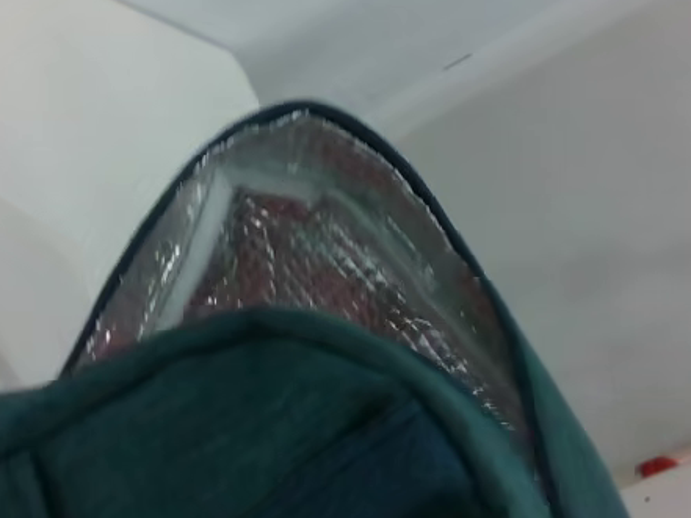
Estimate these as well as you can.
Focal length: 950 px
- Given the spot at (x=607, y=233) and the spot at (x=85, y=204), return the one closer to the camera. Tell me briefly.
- The spot at (x=85, y=204) is closer to the camera.
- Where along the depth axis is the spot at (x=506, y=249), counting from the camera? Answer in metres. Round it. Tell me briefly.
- I'd say 1.4 m.
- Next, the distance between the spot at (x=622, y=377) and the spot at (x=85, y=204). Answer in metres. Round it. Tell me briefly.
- Approximately 1.1 m.
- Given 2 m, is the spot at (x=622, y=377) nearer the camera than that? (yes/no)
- yes
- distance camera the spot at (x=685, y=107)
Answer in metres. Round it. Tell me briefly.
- Around 1.3 m.
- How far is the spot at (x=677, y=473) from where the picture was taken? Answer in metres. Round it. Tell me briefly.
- Roughly 1.4 m.
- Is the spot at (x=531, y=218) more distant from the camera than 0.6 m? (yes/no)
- yes
